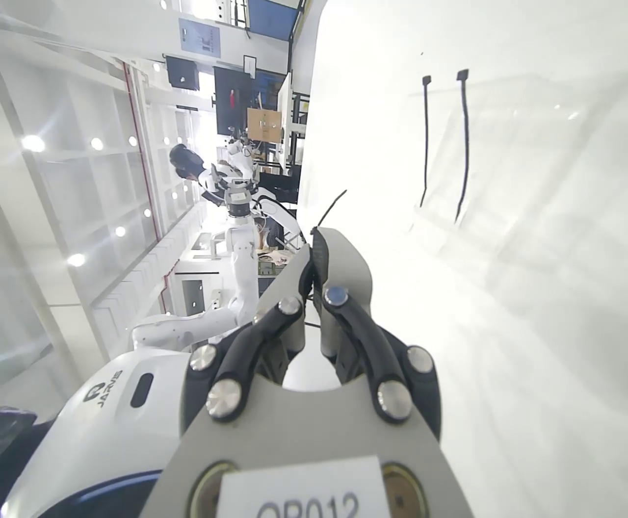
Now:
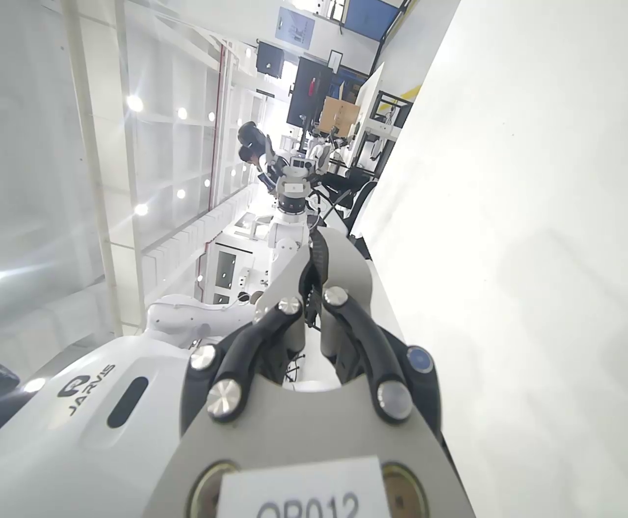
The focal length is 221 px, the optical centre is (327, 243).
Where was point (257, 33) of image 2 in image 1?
[161, 48]
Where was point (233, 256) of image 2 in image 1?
[199, 281]
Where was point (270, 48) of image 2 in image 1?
[180, 61]
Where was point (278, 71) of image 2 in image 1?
[195, 84]
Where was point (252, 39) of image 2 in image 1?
[158, 54]
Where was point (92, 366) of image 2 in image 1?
[103, 377]
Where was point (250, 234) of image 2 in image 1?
[211, 254]
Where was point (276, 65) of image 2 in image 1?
[191, 78]
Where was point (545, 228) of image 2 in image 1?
[358, 197]
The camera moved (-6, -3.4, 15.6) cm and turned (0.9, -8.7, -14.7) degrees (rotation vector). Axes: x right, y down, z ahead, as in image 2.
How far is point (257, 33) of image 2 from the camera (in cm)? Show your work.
In image 1: (161, 48)
Lens distortion: small
Without the rotation = (161, 48) rotated by (-0.9, 8.7, 14.7) degrees = (257, 40)
Parallax in y = 40 − 33 = 7 px, too small to triangulate
Depth by eye ≈ 345.0 cm
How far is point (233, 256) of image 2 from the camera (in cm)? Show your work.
In image 1: (199, 281)
Lens distortion: small
Without the rotation = (199, 281) rotated by (-0.9, 8.7, 14.7) degrees = (235, 254)
Parallax in x = 235 − 233 = 2 px, too small to triangulate
Depth by eye ≈ 546.5 cm
